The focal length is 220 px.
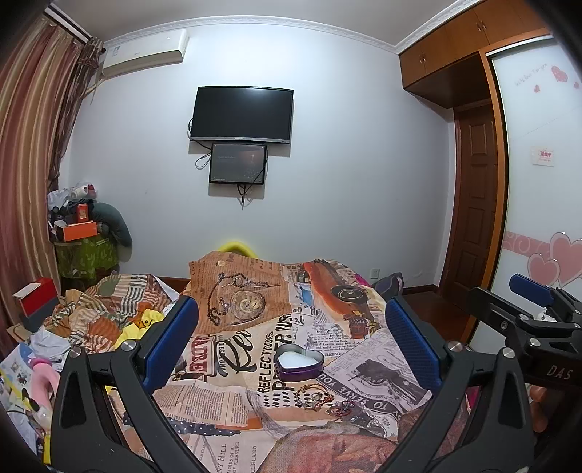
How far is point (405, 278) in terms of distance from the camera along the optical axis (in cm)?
200.4

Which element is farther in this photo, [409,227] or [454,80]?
[409,227]

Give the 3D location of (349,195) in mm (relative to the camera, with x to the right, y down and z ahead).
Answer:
(458, -312, 1717)

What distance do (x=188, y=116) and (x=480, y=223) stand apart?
259.5cm

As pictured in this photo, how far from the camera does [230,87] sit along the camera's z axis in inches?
52.76

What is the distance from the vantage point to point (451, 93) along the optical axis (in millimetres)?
1353

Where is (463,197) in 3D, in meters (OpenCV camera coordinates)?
(1.668, -0.364, 1.677)

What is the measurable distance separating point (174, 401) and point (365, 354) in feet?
1.344

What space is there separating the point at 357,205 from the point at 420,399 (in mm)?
1594

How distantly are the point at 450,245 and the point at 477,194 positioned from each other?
0.605 m

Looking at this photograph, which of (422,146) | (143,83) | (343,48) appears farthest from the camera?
(422,146)

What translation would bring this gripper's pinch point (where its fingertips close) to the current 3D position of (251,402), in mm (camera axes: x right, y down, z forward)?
(-66, 240, 155)

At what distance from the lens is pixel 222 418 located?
0.249m

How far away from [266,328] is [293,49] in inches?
78.01

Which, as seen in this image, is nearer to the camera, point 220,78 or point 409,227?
point 220,78

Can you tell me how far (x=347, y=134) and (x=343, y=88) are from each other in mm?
424

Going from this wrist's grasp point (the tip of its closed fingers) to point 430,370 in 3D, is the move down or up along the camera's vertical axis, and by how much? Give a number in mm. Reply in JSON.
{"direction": "down", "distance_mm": 18}

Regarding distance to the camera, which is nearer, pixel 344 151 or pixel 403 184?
pixel 344 151

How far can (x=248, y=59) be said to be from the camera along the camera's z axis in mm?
1363

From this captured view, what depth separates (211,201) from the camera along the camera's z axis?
154.9 centimetres

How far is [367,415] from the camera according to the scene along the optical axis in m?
0.247

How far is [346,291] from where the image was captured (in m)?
0.910

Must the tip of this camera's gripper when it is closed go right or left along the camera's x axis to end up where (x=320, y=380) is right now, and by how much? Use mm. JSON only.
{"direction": "right", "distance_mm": 56}

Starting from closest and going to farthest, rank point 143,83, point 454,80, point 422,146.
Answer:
point 454,80
point 143,83
point 422,146

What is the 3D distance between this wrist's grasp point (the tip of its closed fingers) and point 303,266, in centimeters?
96.7

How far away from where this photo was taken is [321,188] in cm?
166.8

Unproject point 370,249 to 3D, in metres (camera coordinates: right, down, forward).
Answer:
(0.683, 0.131, 1.853)
